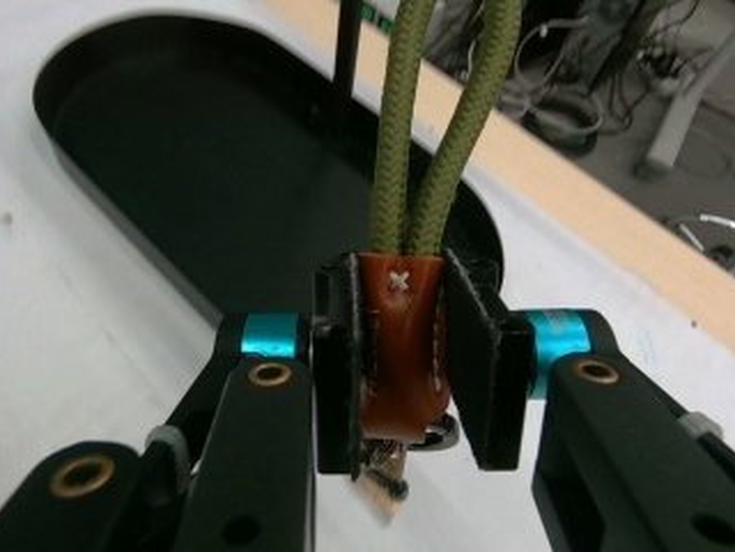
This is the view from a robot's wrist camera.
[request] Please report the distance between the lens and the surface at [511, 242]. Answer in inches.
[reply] approx. 11.9 inches
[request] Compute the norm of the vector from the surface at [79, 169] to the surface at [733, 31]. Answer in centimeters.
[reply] approx. 167.2 centimeters
